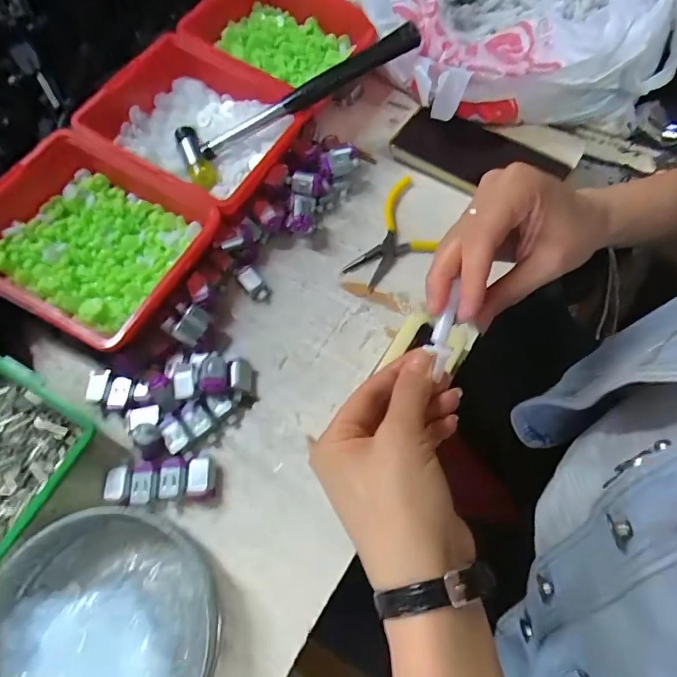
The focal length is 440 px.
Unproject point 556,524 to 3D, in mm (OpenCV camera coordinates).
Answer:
(151, 128, 303)

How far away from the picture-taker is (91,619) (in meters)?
0.28

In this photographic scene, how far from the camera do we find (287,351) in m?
0.36

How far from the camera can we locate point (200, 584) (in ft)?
0.97

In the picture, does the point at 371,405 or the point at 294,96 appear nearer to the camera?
the point at 371,405

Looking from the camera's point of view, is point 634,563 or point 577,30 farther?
point 577,30

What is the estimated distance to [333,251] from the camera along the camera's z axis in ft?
1.32

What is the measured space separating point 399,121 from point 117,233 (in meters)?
0.30

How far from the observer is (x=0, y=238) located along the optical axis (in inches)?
13.96

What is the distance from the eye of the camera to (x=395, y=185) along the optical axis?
42.3cm

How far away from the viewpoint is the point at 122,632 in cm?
27.4

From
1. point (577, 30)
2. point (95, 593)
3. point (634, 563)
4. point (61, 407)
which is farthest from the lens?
point (577, 30)

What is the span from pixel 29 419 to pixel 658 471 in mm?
384

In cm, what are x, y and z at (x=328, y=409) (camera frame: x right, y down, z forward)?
(-0.8, 5.5, 33.9)

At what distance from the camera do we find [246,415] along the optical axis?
0.34 metres

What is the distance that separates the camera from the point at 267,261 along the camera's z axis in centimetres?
40.1

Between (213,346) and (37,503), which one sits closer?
(37,503)

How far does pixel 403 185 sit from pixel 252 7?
0.908 ft

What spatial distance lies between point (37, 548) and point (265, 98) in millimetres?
413

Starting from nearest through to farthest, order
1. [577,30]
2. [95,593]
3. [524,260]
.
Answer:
[524,260] → [95,593] → [577,30]

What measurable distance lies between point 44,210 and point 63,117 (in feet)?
0.50

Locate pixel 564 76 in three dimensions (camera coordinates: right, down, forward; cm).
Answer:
(20.0, -23.3, 38.9)

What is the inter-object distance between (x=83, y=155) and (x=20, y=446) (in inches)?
9.62
